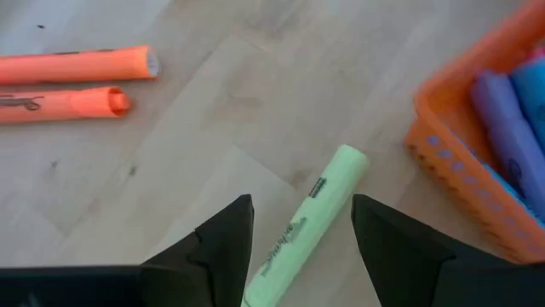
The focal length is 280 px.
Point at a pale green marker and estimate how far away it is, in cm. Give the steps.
Position in the image: (307, 223)
Edge pixels: (291, 222), (318, 241)
Size in pixels = √((318 − 291)² + (241 − 222)²) = 33 px
True size ≈ 1.7 cm
Depth = focal length × true size ÷ size in pixels = 280 × 1.7 ÷ 33 = 14.4 cm
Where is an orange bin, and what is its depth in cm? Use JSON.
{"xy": [477, 162], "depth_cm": 9.8}
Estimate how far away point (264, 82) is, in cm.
17.1
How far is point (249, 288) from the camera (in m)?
0.14
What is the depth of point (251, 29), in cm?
17.8
